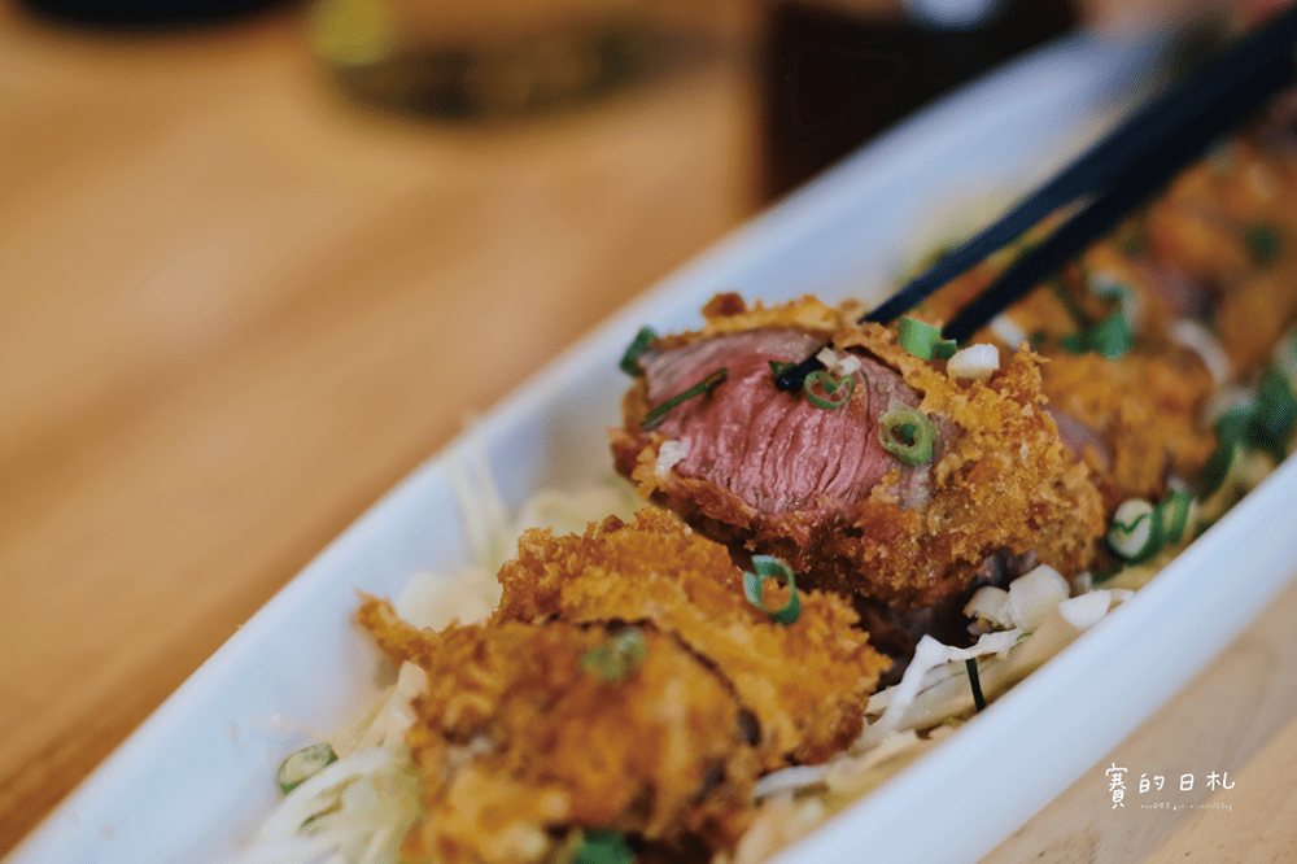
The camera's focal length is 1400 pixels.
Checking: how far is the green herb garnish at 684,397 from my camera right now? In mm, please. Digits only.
151
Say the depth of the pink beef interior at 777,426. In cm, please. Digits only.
14.5
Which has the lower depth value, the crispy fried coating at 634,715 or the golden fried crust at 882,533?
crispy fried coating
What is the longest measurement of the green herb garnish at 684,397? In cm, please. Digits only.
1.1
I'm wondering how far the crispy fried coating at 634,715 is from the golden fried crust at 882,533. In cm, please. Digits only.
3.5
